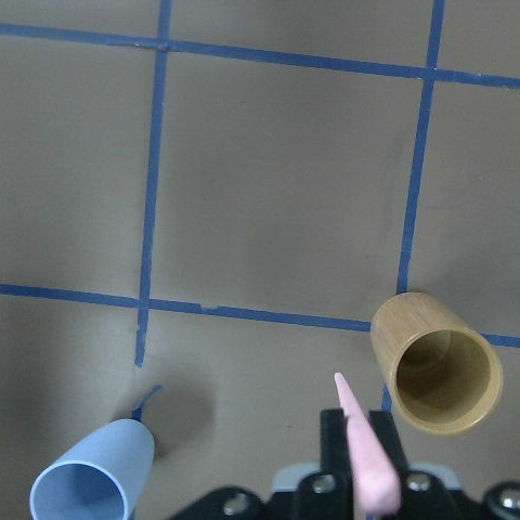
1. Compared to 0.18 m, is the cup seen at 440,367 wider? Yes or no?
No
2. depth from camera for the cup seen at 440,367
462 mm
